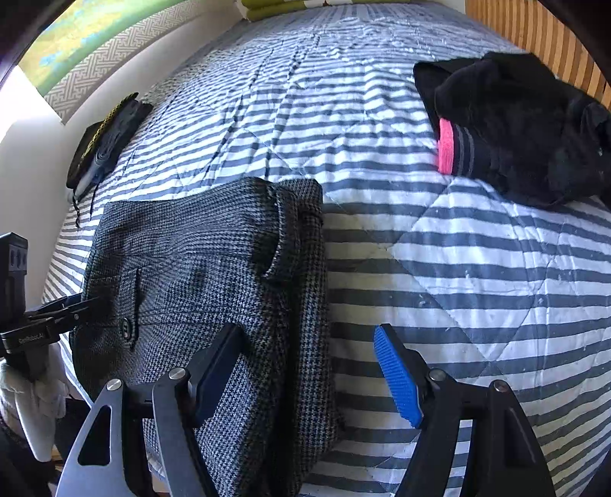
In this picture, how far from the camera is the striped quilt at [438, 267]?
5 inches
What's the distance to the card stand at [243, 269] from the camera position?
No card stand in this image
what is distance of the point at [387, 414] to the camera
4 inches
